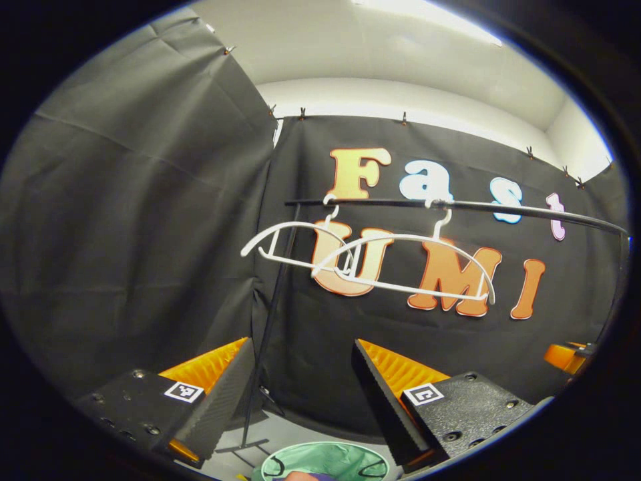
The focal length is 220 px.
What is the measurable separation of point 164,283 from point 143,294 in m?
0.09

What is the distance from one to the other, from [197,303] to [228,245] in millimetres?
310

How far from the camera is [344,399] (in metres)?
0.77

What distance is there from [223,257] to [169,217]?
1.149 ft

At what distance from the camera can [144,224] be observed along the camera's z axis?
415 millimetres

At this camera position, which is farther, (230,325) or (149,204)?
(230,325)

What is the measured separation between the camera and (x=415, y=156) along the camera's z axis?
2.893ft

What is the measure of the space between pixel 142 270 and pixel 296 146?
104.2 cm

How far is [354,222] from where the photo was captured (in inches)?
35.61

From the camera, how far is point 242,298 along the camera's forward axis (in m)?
0.94

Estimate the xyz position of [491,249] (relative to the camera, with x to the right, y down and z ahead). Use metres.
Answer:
(0.713, 0.038, 0.674)

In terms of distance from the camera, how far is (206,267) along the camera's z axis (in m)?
0.71

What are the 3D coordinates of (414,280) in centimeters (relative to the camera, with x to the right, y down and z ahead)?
(37.3, 17.5, 76.9)

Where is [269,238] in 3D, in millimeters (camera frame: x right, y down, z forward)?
(-253, -10, 1037)

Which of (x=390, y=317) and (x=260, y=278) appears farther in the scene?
(x=260, y=278)

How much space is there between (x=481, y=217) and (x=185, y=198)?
1125 mm

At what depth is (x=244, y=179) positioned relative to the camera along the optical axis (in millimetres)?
891

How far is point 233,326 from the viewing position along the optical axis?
873 millimetres

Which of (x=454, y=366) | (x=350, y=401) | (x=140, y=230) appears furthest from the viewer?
(x=350, y=401)

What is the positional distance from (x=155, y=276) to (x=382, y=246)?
2.653 ft

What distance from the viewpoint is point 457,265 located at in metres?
0.71

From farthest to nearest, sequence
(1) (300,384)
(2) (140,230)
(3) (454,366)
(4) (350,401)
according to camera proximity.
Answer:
(1) (300,384) → (4) (350,401) → (3) (454,366) → (2) (140,230)

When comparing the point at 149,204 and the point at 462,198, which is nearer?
the point at 149,204
